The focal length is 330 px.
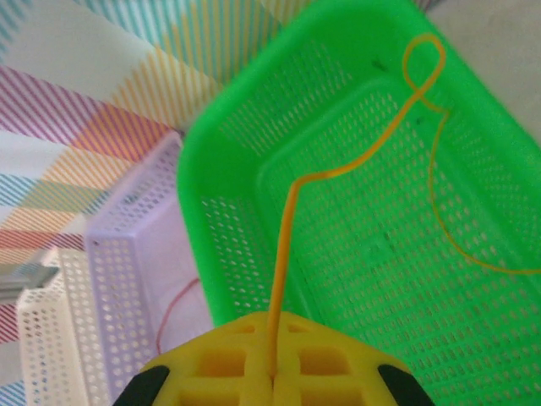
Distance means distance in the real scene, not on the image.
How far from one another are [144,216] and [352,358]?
50.6cm

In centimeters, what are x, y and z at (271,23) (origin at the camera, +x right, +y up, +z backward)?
(0.5, 16.3, -29.8)

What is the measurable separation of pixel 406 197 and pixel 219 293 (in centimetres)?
19.0

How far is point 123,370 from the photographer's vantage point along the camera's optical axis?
44.3 centimetres

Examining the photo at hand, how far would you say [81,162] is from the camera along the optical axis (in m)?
0.42

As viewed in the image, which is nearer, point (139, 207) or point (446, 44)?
point (446, 44)

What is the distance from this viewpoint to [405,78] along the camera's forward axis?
28.3cm

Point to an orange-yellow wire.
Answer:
(283,254)

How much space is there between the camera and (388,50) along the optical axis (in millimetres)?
273

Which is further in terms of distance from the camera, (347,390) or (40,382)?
(40,382)

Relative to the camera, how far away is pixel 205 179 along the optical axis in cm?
36.1

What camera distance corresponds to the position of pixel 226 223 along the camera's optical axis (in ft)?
1.17

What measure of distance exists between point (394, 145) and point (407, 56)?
8.7cm

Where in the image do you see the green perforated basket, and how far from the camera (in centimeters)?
(227, 169), 37.4 centimeters

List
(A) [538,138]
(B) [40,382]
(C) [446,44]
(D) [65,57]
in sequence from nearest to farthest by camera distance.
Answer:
(C) [446,44]
(A) [538,138]
(D) [65,57]
(B) [40,382]

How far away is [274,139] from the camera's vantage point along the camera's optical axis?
37.2cm

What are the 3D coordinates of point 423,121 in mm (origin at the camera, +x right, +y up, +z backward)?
(139, 73, -291)

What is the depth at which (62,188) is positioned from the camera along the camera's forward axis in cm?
45.8

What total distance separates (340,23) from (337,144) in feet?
0.38
